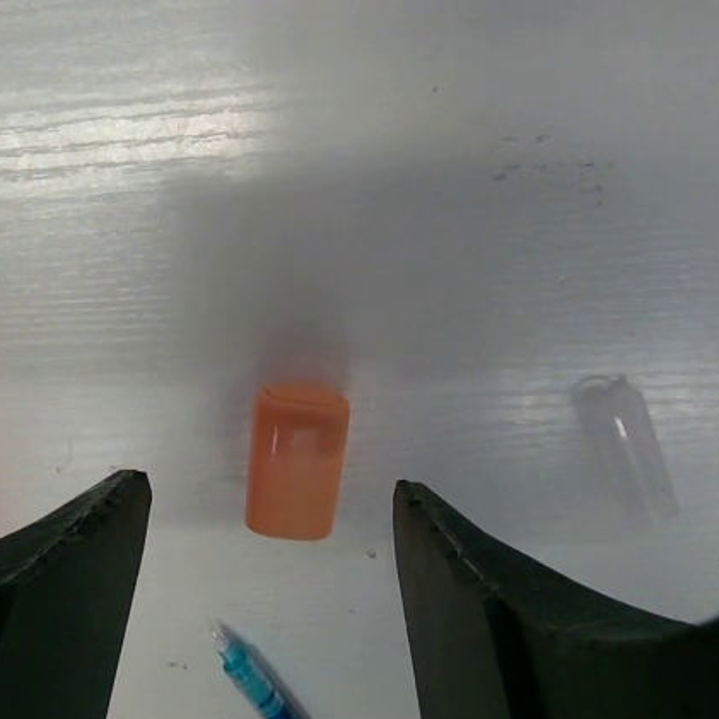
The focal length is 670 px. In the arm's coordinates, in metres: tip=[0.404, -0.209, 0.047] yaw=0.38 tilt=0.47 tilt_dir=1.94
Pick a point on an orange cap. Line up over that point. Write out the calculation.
Orange cap: pixel (299, 419)
Spot straight below the gripper: (269, 456)
Gap right in the picture ≈ 0.007 m
Gap up in the picture ≈ 0.010 m
Picture right, in the arm's axes = (cos(yaw), sin(yaw)) = (cos(0.38), sin(0.38)) = (0.929, 0.371)
Picture up, in the arm's axes = (-sin(yaw), cos(yaw)) = (-0.371, 0.929)
Move = gap right * picture right + gap up * picture up = 0.007 * (0.929, 0.371) + 0.010 * (-0.371, 0.929) = (0.003, 0.012) m
Target = tip + move = (0.404, -0.209) + (0.003, 0.012) = (0.407, -0.197) m
Length of the move = sqrt(0.003^2 + 0.012^2) = 0.012 m
Already lined up (within 0.02 m)? 0.012 < 0.02, so yes
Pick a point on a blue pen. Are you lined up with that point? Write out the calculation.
Blue pen: pixel (243, 665)
Spot straight below the gripper: (269, 456)
Gap right in the picture ≈ -0.011 m
Gap up in the picture ≈ -0.083 m
Picture right, in the arm's axes = (cos(yaw), sin(yaw)) = (cos(0.38), sin(0.38)) = (0.929, 0.371)
Picture up, in the arm's axes = (-sin(yaw), cos(yaw)) = (-0.371, 0.929)
Move = gap right * picture right + gap up * picture up = -0.011 * (0.929, 0.371) + (-0.083) * (-0.371, 0.929) = (0.021, -0.081) m
Target = tip + move = (0.404, -0.209) + (0.021, -0.081) = (0.425, -0.290) m
Length of the move = sqrt(0.021^2 + (-0.081)^2) = 0.084 m
Lined up (within 0.02 m)? 0.084 >= 0.02, so no
